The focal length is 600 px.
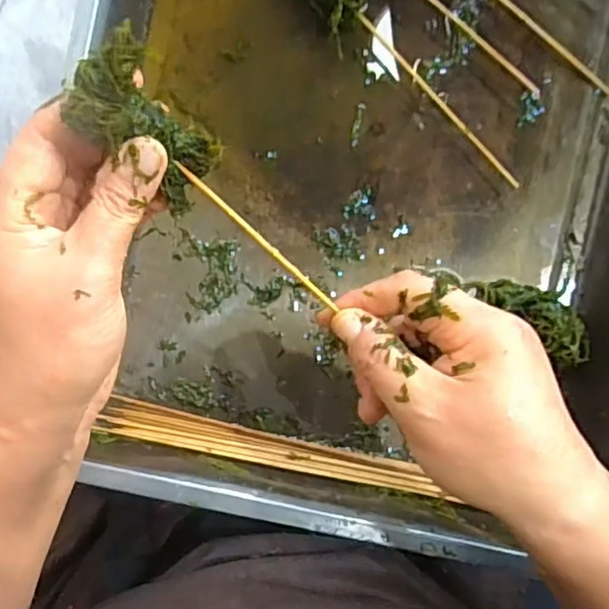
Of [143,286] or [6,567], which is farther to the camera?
[143,286]

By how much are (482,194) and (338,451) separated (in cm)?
20.6

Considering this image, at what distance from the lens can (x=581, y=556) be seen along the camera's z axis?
266 mm

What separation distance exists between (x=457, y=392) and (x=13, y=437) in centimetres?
19.1

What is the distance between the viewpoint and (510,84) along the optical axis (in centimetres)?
47.2

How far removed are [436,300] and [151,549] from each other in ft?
0.769

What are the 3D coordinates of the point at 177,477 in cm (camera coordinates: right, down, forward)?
(-7.6, 10.4, 33.8)

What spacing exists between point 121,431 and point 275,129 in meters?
0.238

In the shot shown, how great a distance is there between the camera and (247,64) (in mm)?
453

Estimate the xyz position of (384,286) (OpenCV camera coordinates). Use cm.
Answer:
(3.4, -0.6, 30.0)

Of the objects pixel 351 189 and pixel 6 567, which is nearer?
pixel 6 567

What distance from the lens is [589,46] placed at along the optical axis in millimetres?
490

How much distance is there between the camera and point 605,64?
0.493 metres

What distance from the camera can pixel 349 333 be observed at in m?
0.300

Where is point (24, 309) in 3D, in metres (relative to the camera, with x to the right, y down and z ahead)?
(-0.111, 0.002, 0.222)

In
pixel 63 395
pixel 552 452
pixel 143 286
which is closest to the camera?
pixel 63 395

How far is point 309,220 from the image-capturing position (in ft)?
1.457

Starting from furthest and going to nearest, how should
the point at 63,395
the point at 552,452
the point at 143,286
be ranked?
1. the point at 143,286
2. the point at 552,452
3. the point at 63,395

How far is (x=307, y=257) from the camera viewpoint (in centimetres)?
43.8

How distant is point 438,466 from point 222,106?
296mm

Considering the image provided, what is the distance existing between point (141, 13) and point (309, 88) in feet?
0.408

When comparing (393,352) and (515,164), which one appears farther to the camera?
(515,164)

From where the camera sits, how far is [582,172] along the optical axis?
0.482 m
